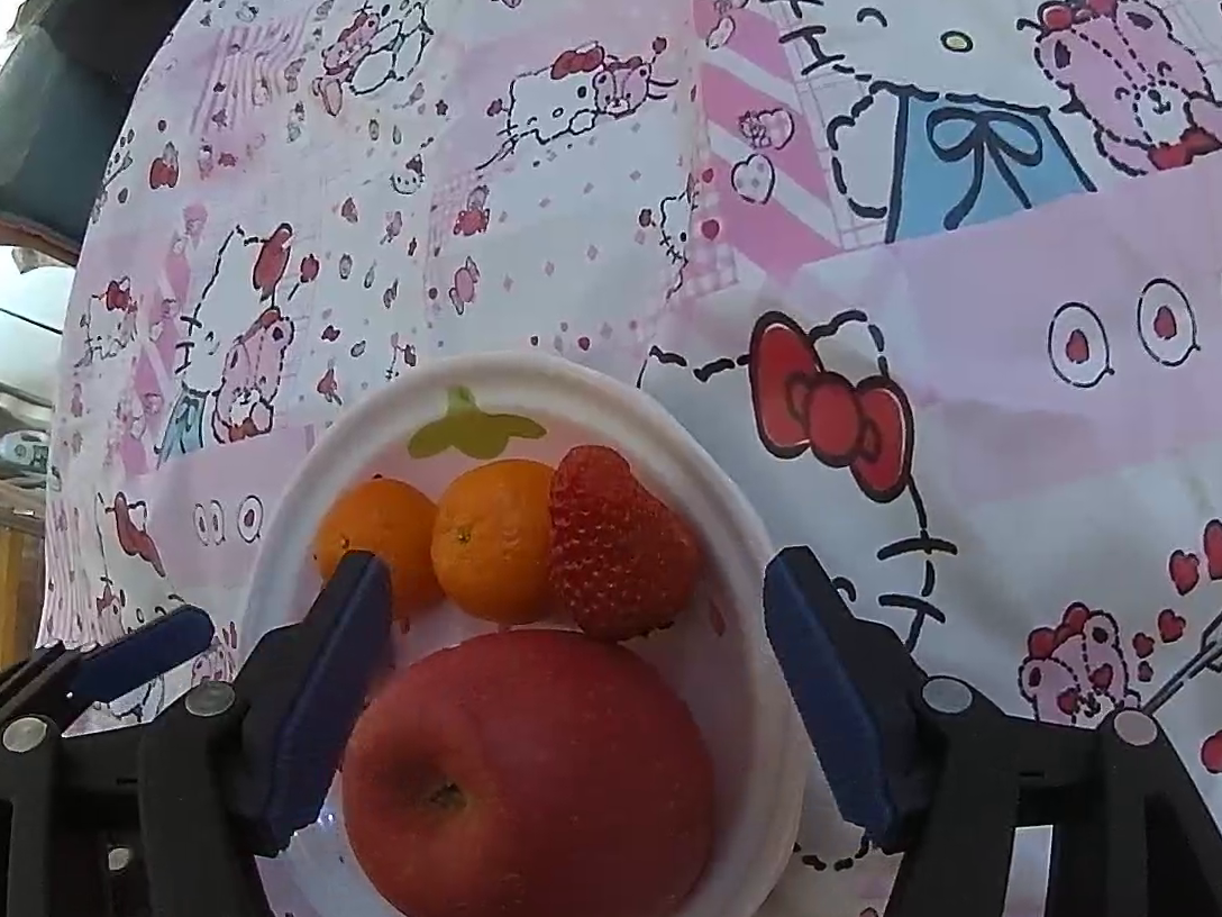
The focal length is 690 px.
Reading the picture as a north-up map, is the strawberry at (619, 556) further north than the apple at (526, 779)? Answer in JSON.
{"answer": "yes"}
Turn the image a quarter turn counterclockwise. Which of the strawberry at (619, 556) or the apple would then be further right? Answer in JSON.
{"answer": "the apple"}
